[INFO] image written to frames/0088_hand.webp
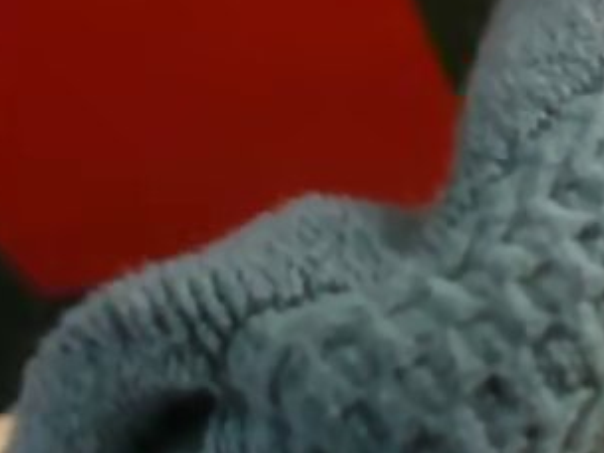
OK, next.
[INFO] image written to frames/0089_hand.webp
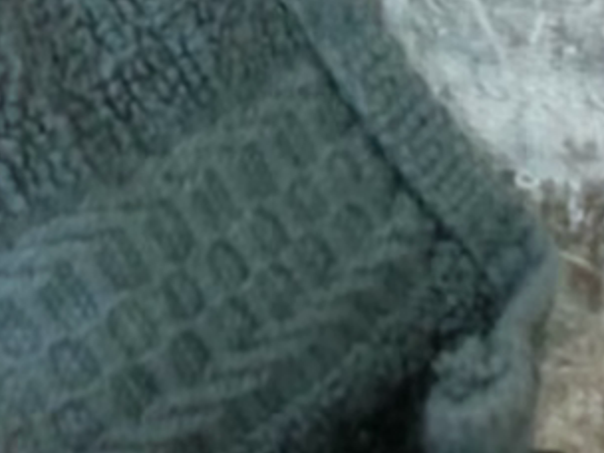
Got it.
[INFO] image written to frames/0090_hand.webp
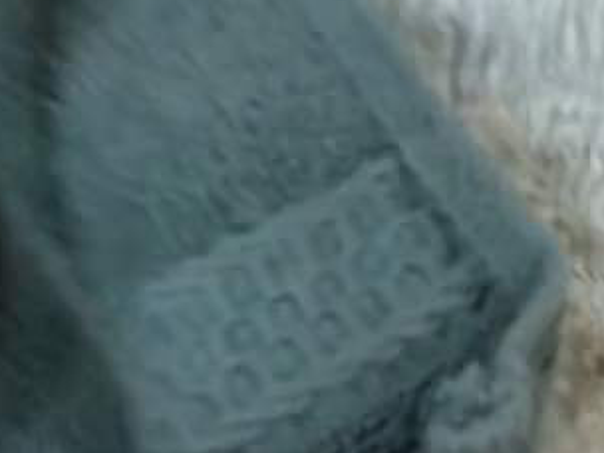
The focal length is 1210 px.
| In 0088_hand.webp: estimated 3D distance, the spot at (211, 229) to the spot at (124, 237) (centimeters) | 4.2 |
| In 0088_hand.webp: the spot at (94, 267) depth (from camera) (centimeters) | 61.4 |
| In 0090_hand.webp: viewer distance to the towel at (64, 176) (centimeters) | 17.0 |
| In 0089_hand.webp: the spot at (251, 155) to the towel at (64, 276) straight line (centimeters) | 2.5 |
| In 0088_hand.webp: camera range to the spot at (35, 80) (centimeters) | 53.1 |
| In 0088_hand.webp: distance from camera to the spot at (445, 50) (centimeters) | 53.1 |
